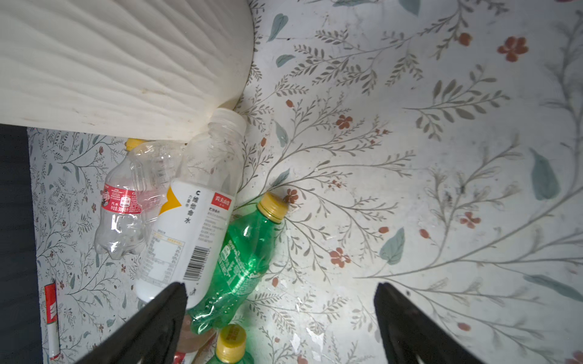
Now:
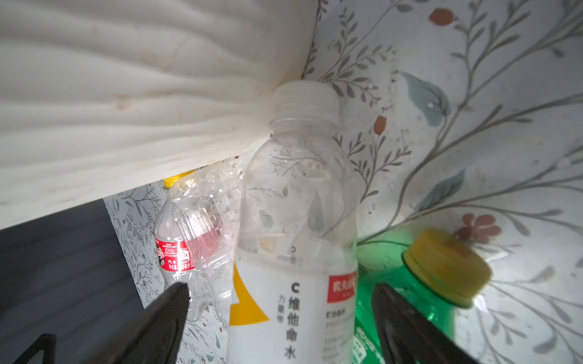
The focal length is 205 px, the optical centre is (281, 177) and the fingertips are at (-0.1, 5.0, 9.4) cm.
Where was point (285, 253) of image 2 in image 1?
[197, 180]
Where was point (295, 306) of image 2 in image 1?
[195, 200]
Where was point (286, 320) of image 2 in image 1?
[189, 206]
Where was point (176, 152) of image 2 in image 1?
[154, 121]
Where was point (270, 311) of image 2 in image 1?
[183, 201]
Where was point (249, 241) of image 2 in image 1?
[181, 173]
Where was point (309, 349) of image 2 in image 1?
[197, 220]
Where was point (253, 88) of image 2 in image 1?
[203, 104]
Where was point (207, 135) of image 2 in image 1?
[174, 119]
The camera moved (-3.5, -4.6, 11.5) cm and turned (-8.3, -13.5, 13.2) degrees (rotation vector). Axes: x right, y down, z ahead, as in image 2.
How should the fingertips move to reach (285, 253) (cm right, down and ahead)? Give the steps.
Same point in image 1: (197, 180)
Lens distortion: small
With the camera's turn undone = (197, 180) rotated by (8.3, 13.5, -13.2) degrees = (248, 164)
Shift in y = 164 − 253 = -89 px
Pixels from centre = 164 − 177 = -13 px
Depth = (focal length × move down − pixels from centre × move ahead) ÷ shift = (205 × (-4.6) − (-13) × 11.5) ÷ (-89) = (-943 − (-149.5)) ÷ (-89) = -793.5 ÷ (-89) = 8.9 cm
Right of the camera ≈ 0.2 cm
Down from the camera ≈ 3.1 cm
From the fingertips = (right, down, depth) − fingertips = (0.2, 3.1, 8.9) − (-0.1, 5.0, 9.4) = (0.3, -1.9, -0.5) cm
Would closing now pinch that exact spot? no
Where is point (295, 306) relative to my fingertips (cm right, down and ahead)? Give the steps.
Same point in image 1: (195, 200)
Lens distortion: small
With the camera's turn undone = (195, 200) rotated by (8.3, 13.5, -13.2) degrees = (251, 182)
Shift in y = 182 − 306 = -124 px
Pixels from centre = 182 − 177 = 5 px
Depth = (focal length × move down − pixels from centre × move ahead) ÷ shift = (205 × (-4.6) − 5 × 11.5) ÷ (-124) = (-943 − 57.5) ÷ (-124) = -1000.5 ÷ (-124) = 8.1 cm
Right of the camera ≈ 0.6 cm
Down from the camera ≈ 4.8 cm
From the fingertips = (right, down, depth) − fingertips = (0.6, 4.8, 8.1) − (-0.1, 5.0, 9.4) = (0.7, -0.2, -1.3) cm
Would closing now pinch that exact spot? yes
